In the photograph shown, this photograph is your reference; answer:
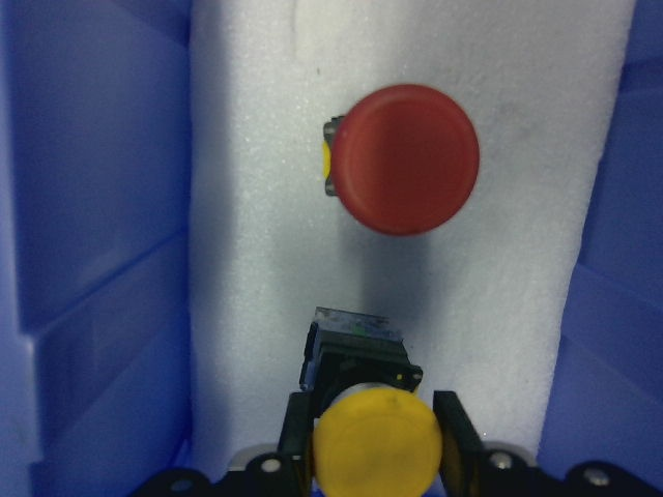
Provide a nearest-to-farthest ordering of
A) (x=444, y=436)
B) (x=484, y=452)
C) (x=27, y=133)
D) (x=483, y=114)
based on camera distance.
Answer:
1. (x=27, y=133)
2. (x=484, y=452)
3. (x=444, y=436)
4. (x=483, y=114)

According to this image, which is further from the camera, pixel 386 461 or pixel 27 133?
pixel 386 461

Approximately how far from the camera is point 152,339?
171mm

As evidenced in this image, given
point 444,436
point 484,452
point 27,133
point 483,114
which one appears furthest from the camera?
point 483,114

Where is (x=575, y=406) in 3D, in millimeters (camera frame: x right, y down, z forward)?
(103, 67, 206)

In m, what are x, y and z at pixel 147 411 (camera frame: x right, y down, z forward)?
(-0.068, 0.059, 0.174)

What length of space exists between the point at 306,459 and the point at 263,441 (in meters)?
0.11

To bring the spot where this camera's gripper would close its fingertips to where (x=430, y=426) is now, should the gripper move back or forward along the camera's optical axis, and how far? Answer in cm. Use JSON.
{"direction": "back", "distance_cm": 3.0}

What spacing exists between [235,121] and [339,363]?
103 mm

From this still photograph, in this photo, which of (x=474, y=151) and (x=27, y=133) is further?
(x=474, y=151)

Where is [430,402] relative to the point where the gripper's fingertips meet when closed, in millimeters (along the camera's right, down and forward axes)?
(32, 13, 61)

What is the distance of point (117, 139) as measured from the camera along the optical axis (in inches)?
5.30

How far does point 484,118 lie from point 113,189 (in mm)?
142

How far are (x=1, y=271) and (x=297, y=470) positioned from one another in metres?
0.08

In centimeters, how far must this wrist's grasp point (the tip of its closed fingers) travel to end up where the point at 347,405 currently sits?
3.7

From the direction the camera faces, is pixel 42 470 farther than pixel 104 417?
No

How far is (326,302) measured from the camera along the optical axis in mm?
209

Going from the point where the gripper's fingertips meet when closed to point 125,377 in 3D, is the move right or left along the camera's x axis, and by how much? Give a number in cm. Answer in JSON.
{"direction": "left", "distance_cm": 7.8}

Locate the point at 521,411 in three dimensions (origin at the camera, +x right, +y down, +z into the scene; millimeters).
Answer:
(88, 76, 226)

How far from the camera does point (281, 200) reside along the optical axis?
198 mm

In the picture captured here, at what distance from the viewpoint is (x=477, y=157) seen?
0.12m

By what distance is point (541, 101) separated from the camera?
0.638 feet

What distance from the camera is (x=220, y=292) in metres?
0.20

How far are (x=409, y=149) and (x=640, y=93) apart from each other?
121 millimetres

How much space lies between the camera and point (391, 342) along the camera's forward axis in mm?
174

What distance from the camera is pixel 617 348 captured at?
180 millimetres

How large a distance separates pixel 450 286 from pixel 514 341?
0.133 ft
